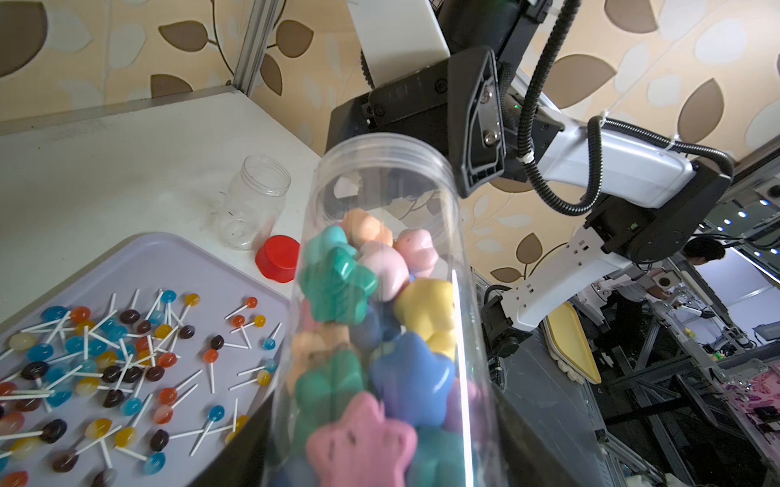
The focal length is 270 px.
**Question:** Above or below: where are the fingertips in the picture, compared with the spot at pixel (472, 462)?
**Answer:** The fingertips appear above the spot at pixel (472, 462) in the picture.

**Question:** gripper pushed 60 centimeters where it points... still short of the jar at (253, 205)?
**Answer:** no

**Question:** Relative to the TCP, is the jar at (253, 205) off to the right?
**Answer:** no

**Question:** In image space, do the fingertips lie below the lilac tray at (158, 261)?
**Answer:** Yes.

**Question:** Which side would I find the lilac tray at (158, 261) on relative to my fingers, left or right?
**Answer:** Looks like left.

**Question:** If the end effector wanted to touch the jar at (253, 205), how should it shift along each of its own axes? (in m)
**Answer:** Move 0.182 meters left, 0.035 meters down and 0.286 meters forward.

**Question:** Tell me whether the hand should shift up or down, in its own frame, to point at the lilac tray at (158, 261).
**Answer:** You'd move down.

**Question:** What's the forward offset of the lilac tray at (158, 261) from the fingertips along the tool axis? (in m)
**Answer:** Roughly 0.233 meters.

